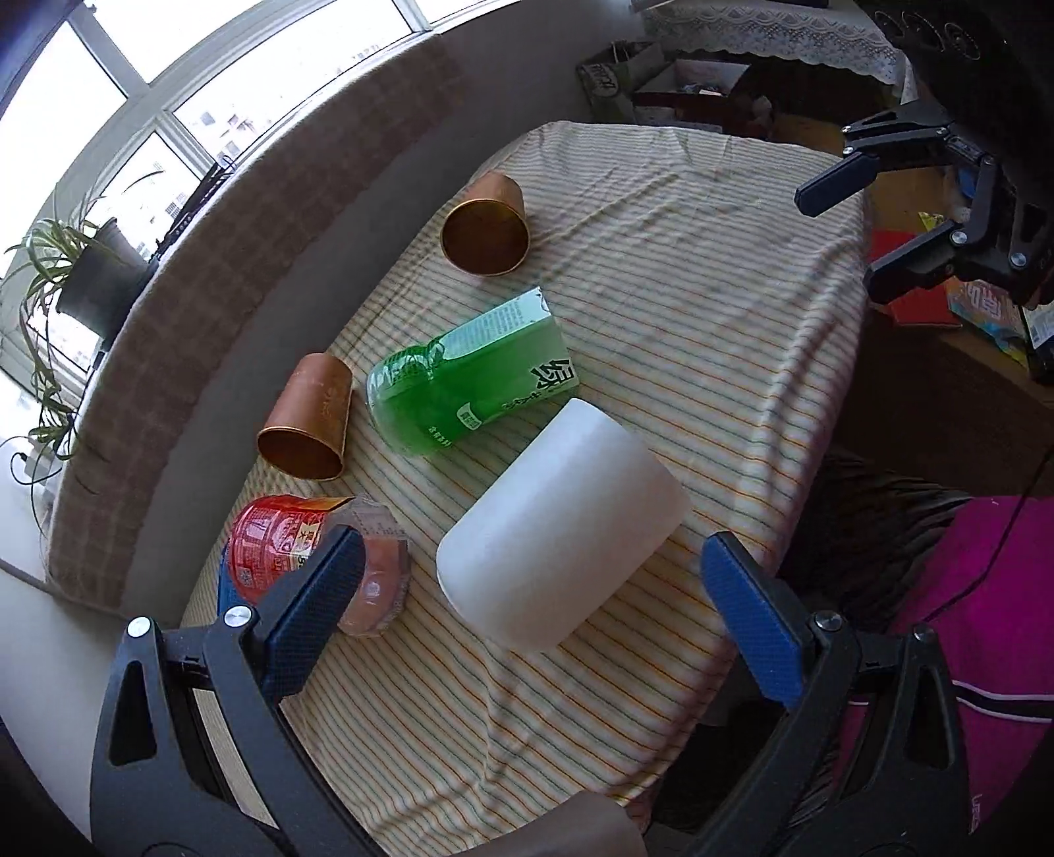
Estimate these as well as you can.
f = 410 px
Q: If a box is put right beside the small brown cup located at x=313, y=420 on its right-hand side in the picture, is it horizontally closer to the green bottle located at x=506, y=358 than the small brown cup located at x=313, y=420 is?
1) no
2) yes
A: 2
Q: With pixel rows counted downward from the top edge, which has the smaller row number, the white cup located at x=587, y=504 or the green bottle located at x=506, y=358?
1) the white cup
2) the green bottle
A: 2
Q: If the white cup located at x=587, y=504 were stacked directly on top of the small brown cup located at x=313, y=420, which way would the white cup located at x=587, y=504 have to shift sideways in the image: left or right?
1) left
2) right
A: 1
Q: Someone says the white cup located at x=587, y=504 is farther from the camera than the small brown cup located at x=313, y=420. Are they right?
1) yes
2) no
A: 2
Q: Assuming identical actual sizes, which would cover fewer pixels: the green bottle located at x=506, y=358 or the white cup located at x=587, y=504?
1) the white cup
2) the green bottle
A: 2
